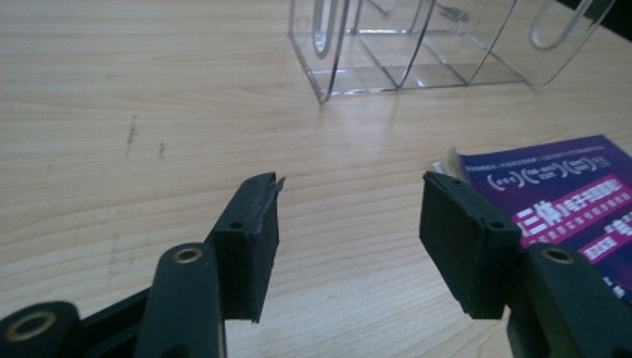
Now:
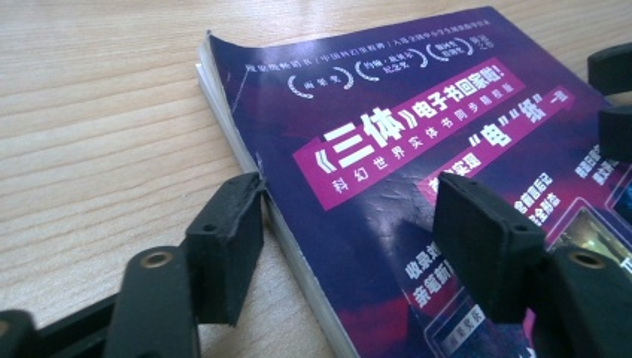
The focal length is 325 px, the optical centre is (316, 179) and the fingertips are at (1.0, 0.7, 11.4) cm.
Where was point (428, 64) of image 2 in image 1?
[567, 175]
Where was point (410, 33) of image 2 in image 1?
[551, 152]
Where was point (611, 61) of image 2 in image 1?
out of view
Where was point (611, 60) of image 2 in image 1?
out of view
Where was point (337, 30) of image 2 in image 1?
[499, 145]
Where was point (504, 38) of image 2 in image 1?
[616, 159]
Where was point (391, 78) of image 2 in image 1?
[546, 182]
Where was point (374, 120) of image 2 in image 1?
[542, 208]
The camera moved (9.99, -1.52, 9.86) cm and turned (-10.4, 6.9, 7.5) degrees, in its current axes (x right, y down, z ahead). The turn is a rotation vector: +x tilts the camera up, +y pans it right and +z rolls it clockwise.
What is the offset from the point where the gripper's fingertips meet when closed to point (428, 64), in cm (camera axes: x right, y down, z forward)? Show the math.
In image 1: (567, 175)
Lens distortion: small
Without the rotation = (567, 175) rotated by (10.4, -6.9, -7.5) degrees = (509, 89)
Parallax in x = 509 - 428 = 81 px
Pixels from centre = 509 - 316 = 193 px
Depth = (focal length * move right - pixels from centre * move ahead) / parallax = (325 * 9.99 - 193 * 9.86) / 81 = (3246.75 - 1902.98) / 81 = 1343.77 / 81 = 16.6 cm
Right of the camera = (x - centre x) * depth / focal length = (428 - 316) * 16.6 / 325 = 5.7 cm
Down from the camera = (y - centre y) * depth / focal length = (64 - 179) * 16.6 / 325 = -5.9 cm
From the fingertips = (right, down, depth) - fingertips = (5.7, -5.9, 16.6) - (1.0, 0.7, 11.4) = (4.7, -6.6, 5.2) cm
Between the fingers? no
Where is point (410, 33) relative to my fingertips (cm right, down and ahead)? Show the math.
In image 1: (551, 152)
Lens distortion: small
Without the rotation = (551, 152) rotated by (10.4, -6.9, -7.5) degrees = (495, 68)
Parallax in x = 495 - 410 = 85 px
Pixels from centre = 495 - 316 = 179 px
Depth = (focal length * move right - pixels from centre * move ahead) / parallax = (325 * 9.99 - 179 * 9.86) / 85 = (3246.75 - 1764.94) / 85 = 1481.81 / 85 = 17.4 cm
Right of the camera = (x - centre x) * depth / focal length = (410 - 316) * 17.4 / 325 = 5.0 cm
Down from the camera = (y - centre y) * depth / focal length = (33 - 179) * 17.4 / 325 = -7.8 cm
From the fingertips = (right, down, depth) - fingertips = (5.0, -7.8, 17.4) - (1.0, 0.7, 11.4) = (4.0, -8.5, 6.0) cm
Between the fingers? no
